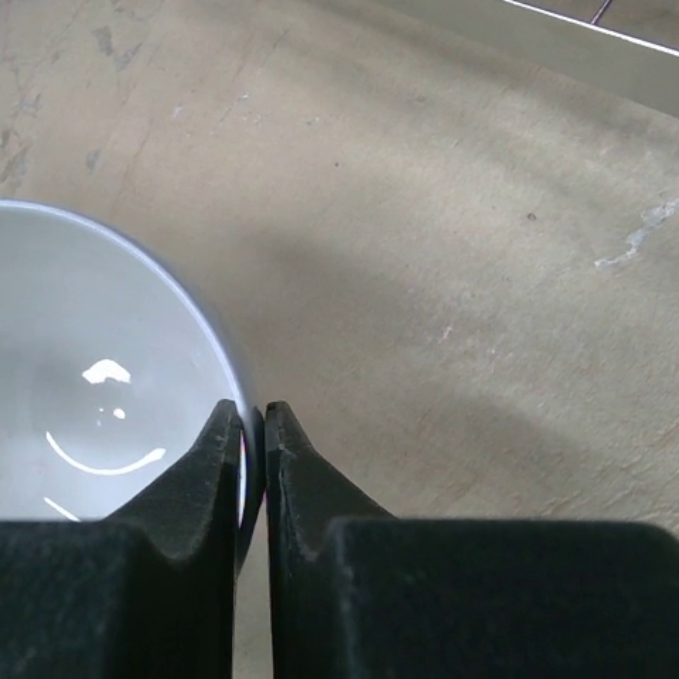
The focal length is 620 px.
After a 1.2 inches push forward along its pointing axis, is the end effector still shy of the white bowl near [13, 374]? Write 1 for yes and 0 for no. 0
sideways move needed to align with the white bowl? Left by 2.7 inches.
